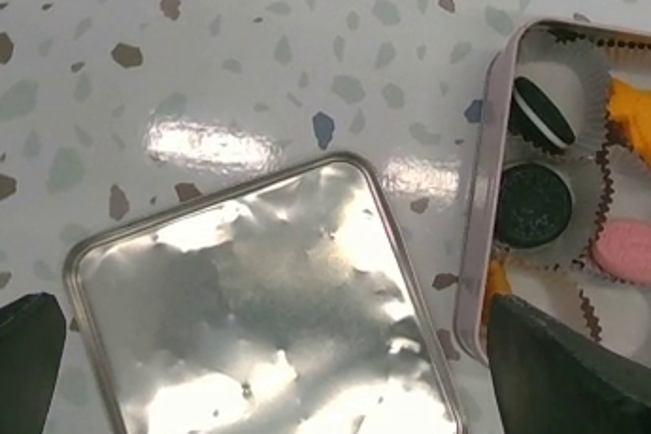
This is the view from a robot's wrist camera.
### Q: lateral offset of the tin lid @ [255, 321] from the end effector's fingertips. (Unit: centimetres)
left by 2.3 cm

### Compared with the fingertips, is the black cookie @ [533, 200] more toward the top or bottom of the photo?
top

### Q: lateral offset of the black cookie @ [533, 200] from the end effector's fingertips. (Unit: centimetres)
right by 12.9 cm

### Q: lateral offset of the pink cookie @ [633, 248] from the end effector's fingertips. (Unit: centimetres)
right by 17.6 cm

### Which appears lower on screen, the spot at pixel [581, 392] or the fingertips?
the spot at pixel [581, 392]

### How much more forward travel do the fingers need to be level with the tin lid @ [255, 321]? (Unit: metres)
0.139 m

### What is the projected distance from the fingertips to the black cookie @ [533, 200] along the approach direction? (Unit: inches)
7.1 in

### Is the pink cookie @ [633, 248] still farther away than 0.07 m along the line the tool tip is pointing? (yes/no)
yes

